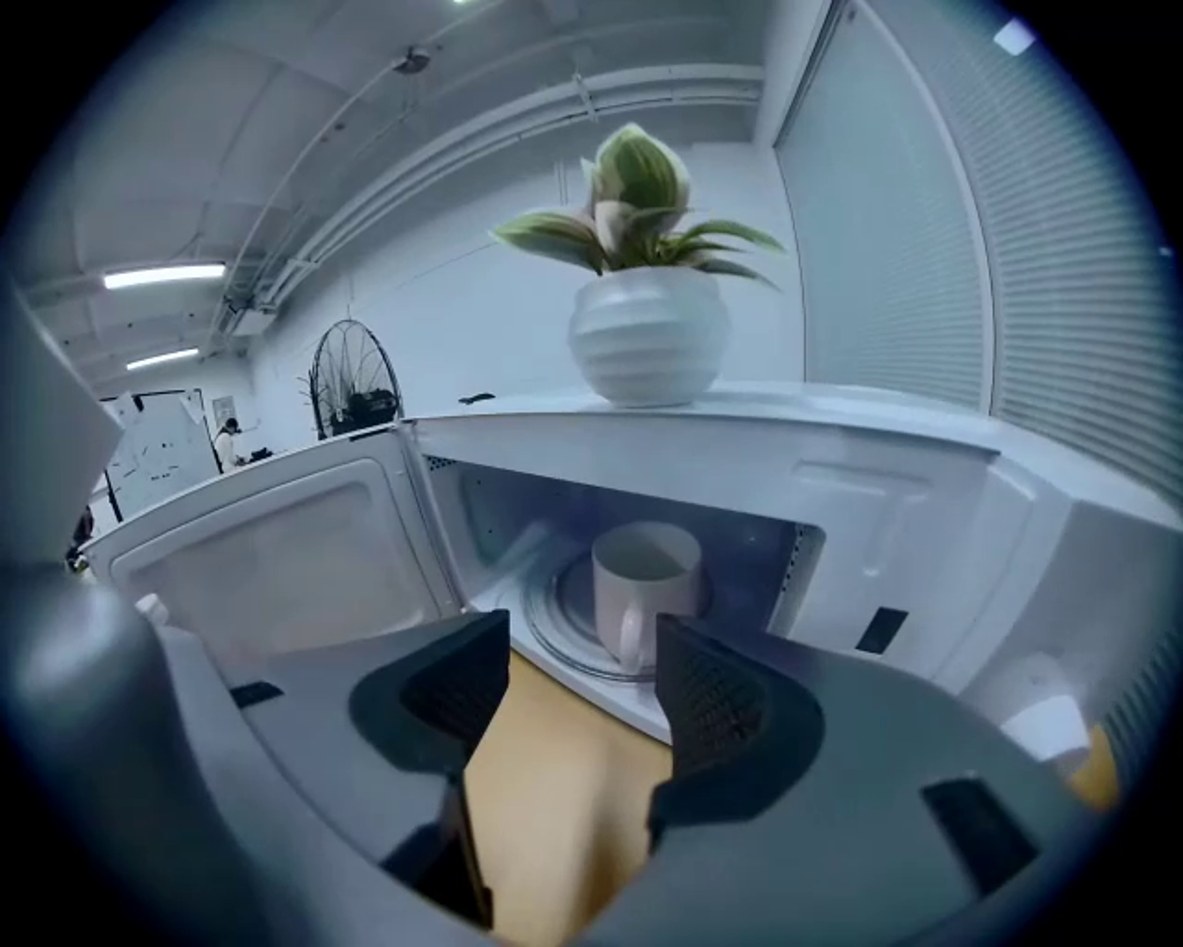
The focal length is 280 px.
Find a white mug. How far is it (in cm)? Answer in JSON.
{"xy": [634, 596], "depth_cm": 17.0}
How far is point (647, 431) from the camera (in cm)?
9.5
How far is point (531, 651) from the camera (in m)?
0.234
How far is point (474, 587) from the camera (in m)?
0.292
